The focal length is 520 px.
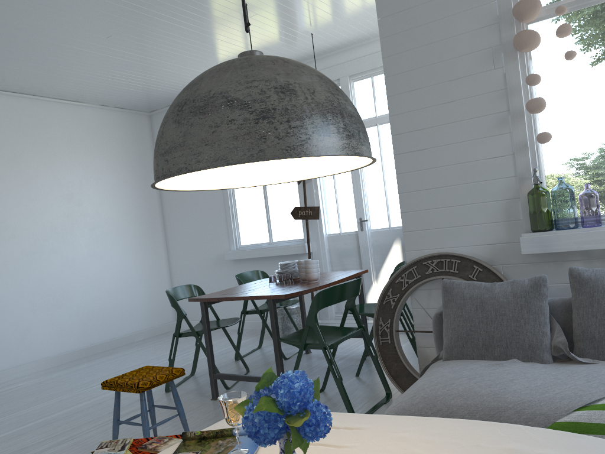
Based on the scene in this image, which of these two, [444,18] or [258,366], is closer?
[444,18]

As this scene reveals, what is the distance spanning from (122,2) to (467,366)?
167 inches

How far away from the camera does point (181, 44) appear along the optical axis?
596cm

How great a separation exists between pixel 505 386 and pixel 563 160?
166 centimetres

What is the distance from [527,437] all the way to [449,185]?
7.94 feet

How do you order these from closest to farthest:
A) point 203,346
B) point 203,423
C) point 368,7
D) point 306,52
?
point 203,423 < point 203,346 < point 368,7 < point 306,52

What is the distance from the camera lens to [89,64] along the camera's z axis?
6239 mm

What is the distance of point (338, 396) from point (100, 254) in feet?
16.0

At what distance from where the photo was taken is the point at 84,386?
18.9 feet

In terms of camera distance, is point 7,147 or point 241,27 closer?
point 241,27

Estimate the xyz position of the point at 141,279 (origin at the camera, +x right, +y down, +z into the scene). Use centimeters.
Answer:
(-257, 69, 837)

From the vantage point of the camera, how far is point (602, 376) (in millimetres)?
2520

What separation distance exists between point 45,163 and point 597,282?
6.84 meters

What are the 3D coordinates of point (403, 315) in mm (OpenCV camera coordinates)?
(909, 717, 4727)

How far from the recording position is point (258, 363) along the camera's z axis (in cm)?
581

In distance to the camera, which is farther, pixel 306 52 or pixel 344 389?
pixel 306 52

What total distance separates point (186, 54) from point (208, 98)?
5.56 m

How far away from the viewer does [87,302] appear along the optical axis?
7.54m

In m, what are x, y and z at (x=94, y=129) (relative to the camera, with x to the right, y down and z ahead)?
(-3.14, -1.62, 7.91)

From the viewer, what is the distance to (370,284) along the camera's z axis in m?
6.80

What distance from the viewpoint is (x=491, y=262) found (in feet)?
12.0

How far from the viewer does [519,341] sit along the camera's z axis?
2941 millimetres

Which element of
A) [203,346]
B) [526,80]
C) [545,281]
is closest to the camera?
[545,281]
